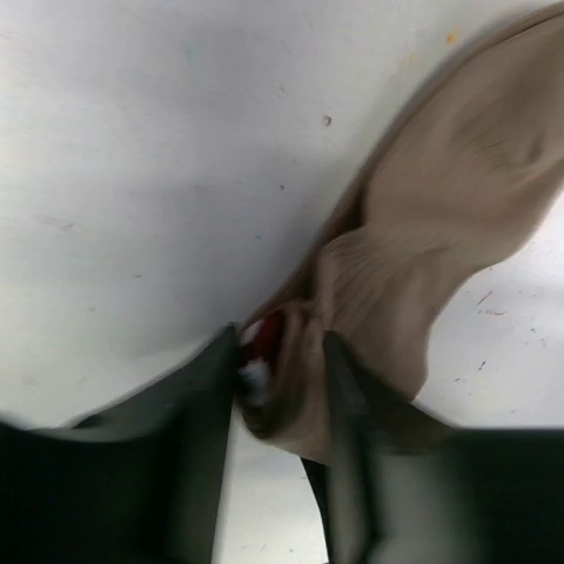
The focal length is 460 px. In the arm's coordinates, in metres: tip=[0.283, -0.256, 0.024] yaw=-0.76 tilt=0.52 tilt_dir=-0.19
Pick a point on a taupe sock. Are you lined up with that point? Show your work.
Taupe sock: pixel (462, 182)
Spot straight below the gripper: (282, 339)
Error right in the image: about 0.070 m
Error up in the image: about 0.039 m
Image right, in the arm's axes = (cos(yaw), sin(yaw)) = (cos(-0.76), sin(-0.76)) = (0.725, -0.689)
Image up, in the arm's axes = (-sin(yaw), cos(yaw)) = (0.689, 0.725)
Move = error right * image right + error up * image up = 0.070 * (0.725, -0.689) + 0.039 * (0.689, 0.725) = (0.078, -0.020) m
Target = tip + move = (0.283, -0.256) + (0.078, -0.020) = (0.361, -0.276) m
Distance to move = sqrt(0.078^2 + (-0.020)^2) = 0.081 m
Lined up (within 0.02 m)? 0.081 >= 0.02, so no
